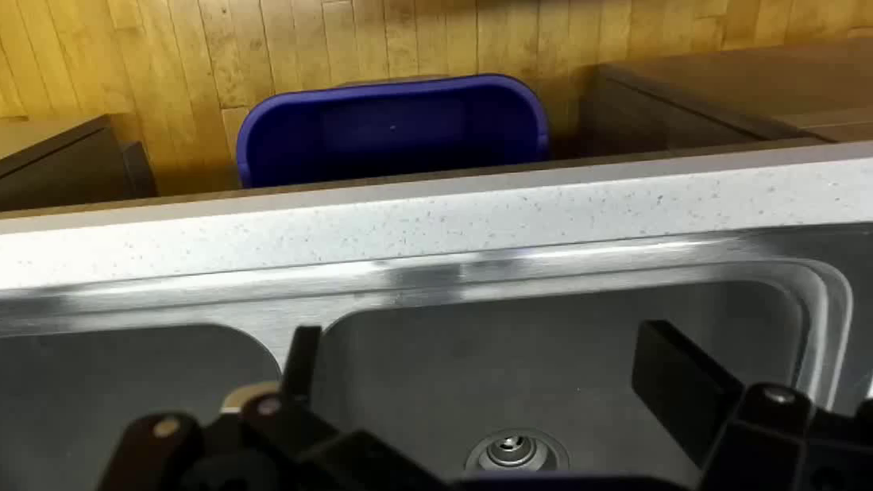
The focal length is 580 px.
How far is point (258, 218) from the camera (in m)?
0.381
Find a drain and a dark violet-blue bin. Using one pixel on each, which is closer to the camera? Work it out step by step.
Drain: at (513, 450), depth ~ 62.6 cm
Dark violet-blue bin: at (380, 89), depth ~ 70.9 cm
Compare the depths: 62.6 < 70.9
Closer to the camera: drain
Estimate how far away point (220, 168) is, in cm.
125.4
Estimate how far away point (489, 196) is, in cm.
37.0
